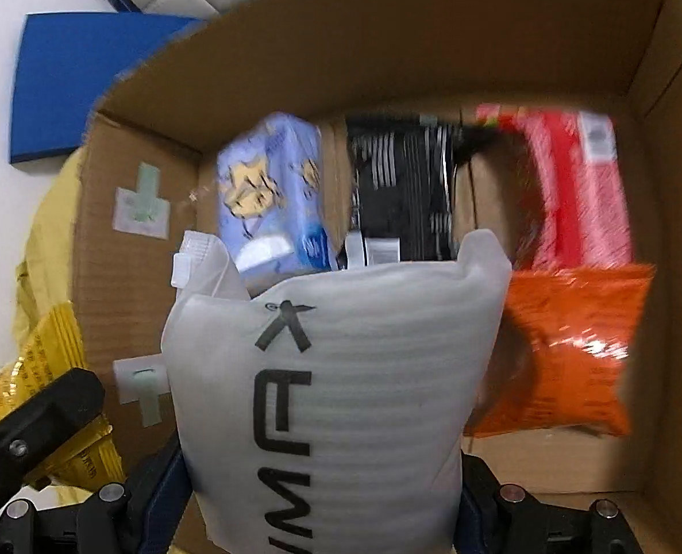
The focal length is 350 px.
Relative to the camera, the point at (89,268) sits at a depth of 16.0 cm.
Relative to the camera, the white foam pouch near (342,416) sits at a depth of 6.9 cm.
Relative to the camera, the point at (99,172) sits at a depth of 16.5 cm.
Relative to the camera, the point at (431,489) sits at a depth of 7.0 cm.
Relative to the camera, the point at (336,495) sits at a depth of 6.9 cm.
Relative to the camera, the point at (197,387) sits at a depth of 8.0 cm.
